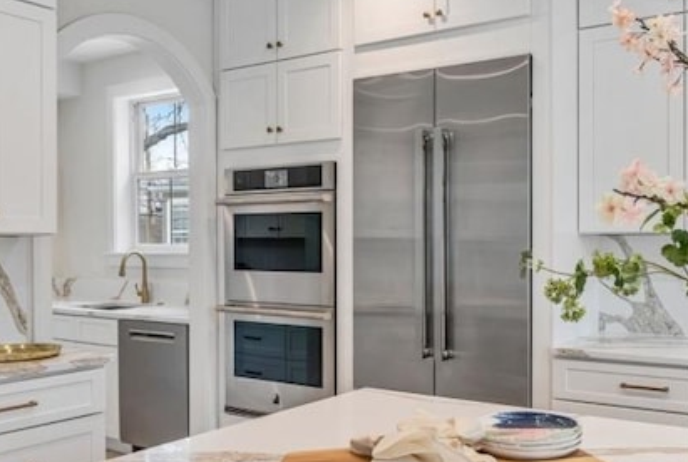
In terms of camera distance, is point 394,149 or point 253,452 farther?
point 394,149

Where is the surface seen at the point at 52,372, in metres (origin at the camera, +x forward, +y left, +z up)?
(2.80, 1.01, -0.49)

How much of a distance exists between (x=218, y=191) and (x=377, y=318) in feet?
4.04

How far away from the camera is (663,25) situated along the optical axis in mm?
1181

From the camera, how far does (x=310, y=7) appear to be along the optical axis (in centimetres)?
380

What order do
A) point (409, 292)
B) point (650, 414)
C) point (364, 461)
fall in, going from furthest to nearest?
point (409, 292) > point (650, 414) > point (364, 461)

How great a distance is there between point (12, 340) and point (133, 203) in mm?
2703

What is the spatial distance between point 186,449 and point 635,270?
36.9 inches

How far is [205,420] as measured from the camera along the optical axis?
422 centimetres

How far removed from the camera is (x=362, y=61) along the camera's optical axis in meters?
3.61

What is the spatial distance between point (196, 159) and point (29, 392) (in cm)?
176

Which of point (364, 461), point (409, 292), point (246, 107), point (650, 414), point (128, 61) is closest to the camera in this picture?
point (364, 461)

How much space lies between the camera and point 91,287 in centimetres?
589

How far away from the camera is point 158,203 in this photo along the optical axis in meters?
5.80

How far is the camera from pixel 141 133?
232 inches

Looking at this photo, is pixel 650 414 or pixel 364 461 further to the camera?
pixel 650 414

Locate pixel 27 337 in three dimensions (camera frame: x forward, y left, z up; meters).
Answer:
(3.33, 1.31, -0.44)

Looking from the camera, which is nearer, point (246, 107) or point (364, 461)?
point (364, 461)

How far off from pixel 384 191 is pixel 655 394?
1417 millimetres

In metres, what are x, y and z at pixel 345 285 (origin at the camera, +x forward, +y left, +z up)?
(3.65, -0.01, -0.25)

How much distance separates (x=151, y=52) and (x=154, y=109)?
6.13 feet

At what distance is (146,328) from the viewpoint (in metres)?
4.51

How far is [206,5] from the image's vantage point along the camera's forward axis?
420 cm
